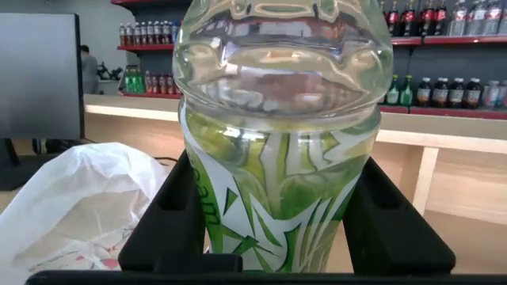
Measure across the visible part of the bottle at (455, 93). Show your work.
Real span ≈ 15.8 cm
Edge pixels: (454, 108), (458, 78)
Span in the image = √((458 − 454)² + (108 − 78)²) = 30 px
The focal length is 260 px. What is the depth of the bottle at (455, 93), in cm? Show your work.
Distance = focal length × real span / span in the image = 260 × 15.8 / 30 = 136.9 cm
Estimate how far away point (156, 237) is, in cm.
7.0
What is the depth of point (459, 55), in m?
1.375
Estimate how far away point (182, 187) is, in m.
0.091
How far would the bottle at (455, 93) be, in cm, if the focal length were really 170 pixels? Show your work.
Distance = focal length × real span / span in the image = 170 × 15.8 / 30 = 89.5 cm
